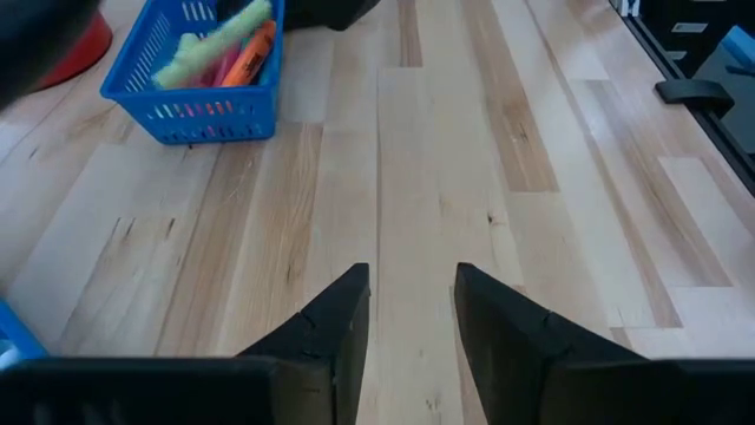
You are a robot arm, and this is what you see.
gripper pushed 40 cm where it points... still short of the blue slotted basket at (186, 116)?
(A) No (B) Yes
(A) No
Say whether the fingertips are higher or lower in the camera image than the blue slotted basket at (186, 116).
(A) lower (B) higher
(A) lower
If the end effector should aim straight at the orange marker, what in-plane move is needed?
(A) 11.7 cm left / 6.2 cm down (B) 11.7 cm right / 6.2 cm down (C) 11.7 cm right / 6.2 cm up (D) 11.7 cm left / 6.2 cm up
(D) 11.7 cm left / 6.2 cm up
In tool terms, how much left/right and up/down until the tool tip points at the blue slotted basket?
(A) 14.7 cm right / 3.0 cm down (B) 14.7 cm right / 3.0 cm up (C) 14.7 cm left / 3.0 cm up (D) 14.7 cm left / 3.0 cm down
(C) 14.7 cm left / 3.0 cm up
